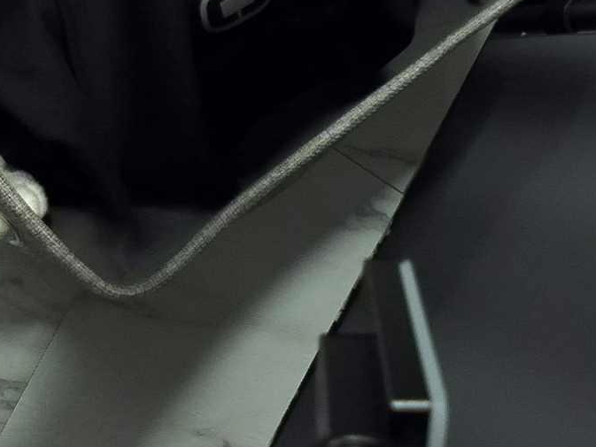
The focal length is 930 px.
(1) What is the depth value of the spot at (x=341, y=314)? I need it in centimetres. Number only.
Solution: 57.9
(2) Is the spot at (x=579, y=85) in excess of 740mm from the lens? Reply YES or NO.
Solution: NO
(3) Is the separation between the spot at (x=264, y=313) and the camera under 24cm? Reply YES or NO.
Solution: NO
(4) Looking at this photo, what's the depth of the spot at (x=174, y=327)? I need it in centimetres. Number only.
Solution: 52.8
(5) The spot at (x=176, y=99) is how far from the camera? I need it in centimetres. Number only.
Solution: 41.2
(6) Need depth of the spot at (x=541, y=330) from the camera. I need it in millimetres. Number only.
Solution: 505
